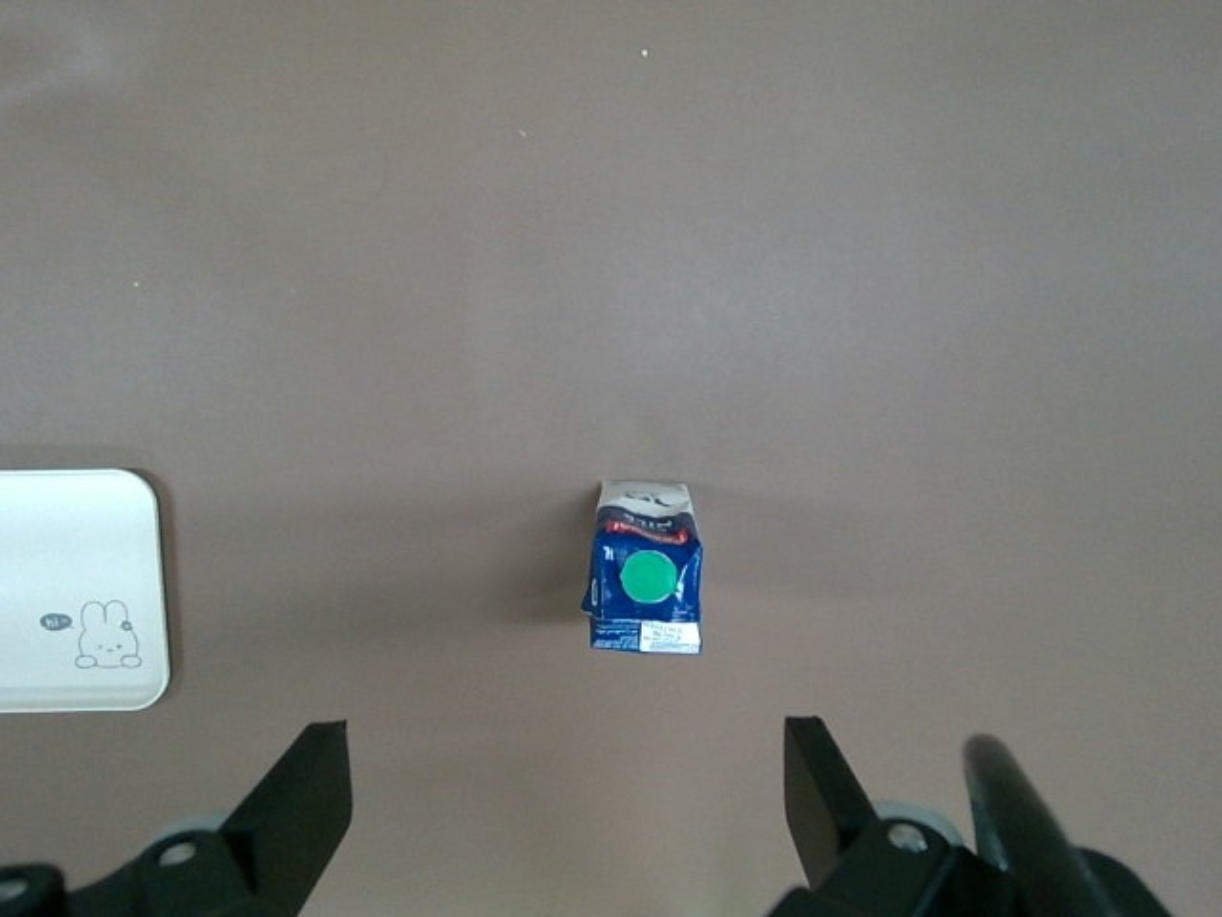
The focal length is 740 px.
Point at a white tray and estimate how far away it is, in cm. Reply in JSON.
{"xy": [83, 597], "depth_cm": 65.6}
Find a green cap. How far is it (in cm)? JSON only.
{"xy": [646, 574], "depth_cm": 45.4}
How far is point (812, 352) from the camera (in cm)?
64.3
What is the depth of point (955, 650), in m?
0.67
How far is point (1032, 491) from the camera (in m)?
0.66
